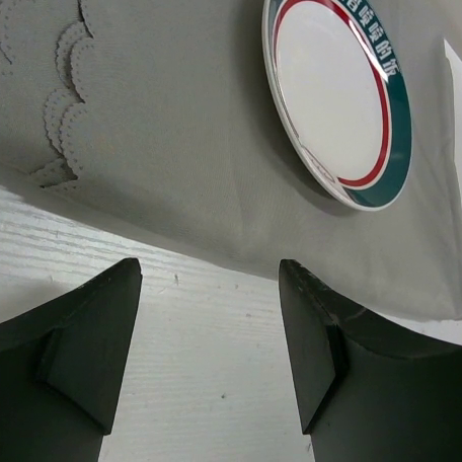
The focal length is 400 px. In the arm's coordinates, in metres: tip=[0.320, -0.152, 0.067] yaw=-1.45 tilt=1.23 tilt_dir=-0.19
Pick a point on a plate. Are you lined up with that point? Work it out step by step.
Plate: at (336, 82)
Going straight down, the gripper lands at: (136, 280)
Error right in the image ≈ 0.164 m
Error up in the image ≈ 0.170 m
Image right, in the arm's axes = (cos(yaw), sin(yaw)) = (cos(-1.45), sin(-1.45)) = (0.121, -0.993)
Image up, in the arm's axes = (-sin(yaw), cos(yaw)) = (0.993, 0.121)
Move = error right × image right + error up × image up = 0.164 × (0.121, -0.993) + 0.170 × (0.993, 0.121) = (0.189, -0.142) m
Target = tip + move = (0.320, -0.152) + (0.189, -0.142) = (0.509, -0.294) m
Length of the move = √(0.189² + (-0.142)²) = 0.236 m
Lined up (within 0.02 m)? 0.236 ≥ 0.02, so no
